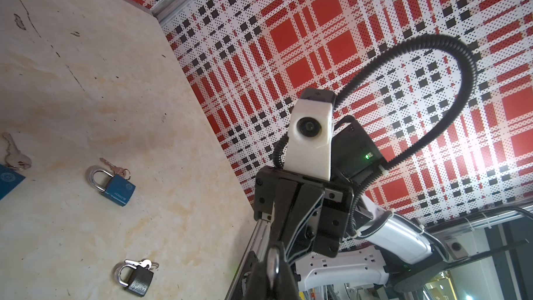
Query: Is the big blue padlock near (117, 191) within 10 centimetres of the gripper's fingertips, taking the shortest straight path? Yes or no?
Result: No
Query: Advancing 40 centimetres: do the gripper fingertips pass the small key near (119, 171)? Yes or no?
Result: Yes
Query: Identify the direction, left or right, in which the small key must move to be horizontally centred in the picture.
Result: Right
